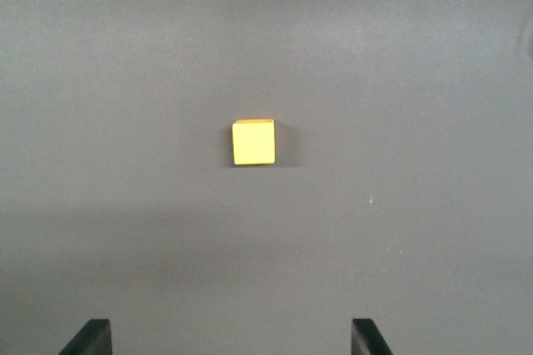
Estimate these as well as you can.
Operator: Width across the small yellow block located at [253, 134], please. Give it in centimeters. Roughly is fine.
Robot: 5 centimeters
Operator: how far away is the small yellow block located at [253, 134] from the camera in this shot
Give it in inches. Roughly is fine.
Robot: 20 inches
